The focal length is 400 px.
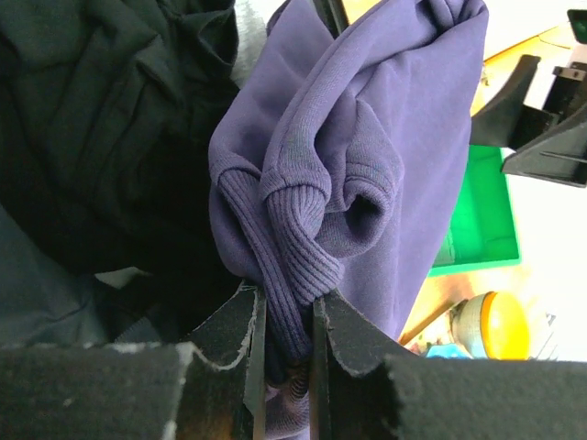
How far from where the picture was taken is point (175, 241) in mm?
228

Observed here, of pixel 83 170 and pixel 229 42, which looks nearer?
pixel 83 170

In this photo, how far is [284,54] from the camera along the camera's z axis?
16.0cm

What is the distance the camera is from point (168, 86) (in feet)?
0.60

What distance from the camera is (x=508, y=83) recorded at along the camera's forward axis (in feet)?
1.41

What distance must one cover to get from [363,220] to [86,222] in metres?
0.14

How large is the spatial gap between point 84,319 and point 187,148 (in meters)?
0.14

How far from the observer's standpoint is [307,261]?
0.11 m

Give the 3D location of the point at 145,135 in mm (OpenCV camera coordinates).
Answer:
(-71, -41, 190)

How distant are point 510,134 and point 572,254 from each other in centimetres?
57.9

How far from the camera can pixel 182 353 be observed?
0.117 feet

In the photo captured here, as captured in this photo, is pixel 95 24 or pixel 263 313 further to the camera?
pixel 95 24

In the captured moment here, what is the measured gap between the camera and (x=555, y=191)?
85.1 centimetres

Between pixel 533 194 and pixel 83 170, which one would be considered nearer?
pixel 83 170

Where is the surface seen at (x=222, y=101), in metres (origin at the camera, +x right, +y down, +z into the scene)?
(-0.038, -0.064, 0.215)

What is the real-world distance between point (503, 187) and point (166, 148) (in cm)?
64.7

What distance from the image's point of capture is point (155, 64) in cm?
17.9

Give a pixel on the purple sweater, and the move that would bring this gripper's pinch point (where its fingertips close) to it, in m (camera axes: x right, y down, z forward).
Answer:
(357, 137), offset (0.022, -0.046, -0.017)
